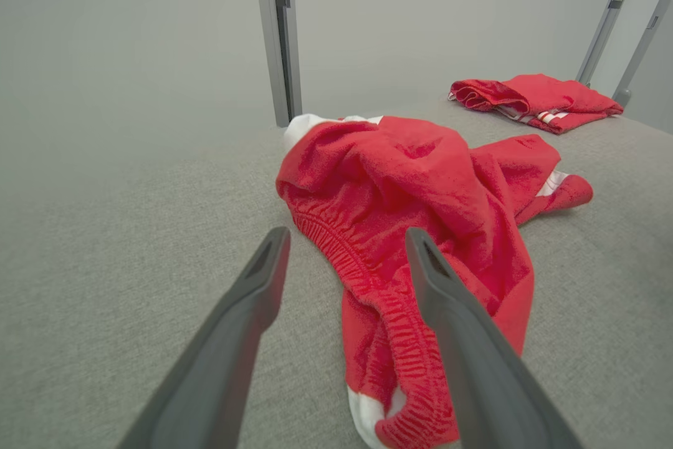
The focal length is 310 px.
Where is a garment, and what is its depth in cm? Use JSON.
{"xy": [555, 105], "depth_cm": 39.4}
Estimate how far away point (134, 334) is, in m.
0.169
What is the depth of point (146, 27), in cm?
49.4
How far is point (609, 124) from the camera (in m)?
0.417
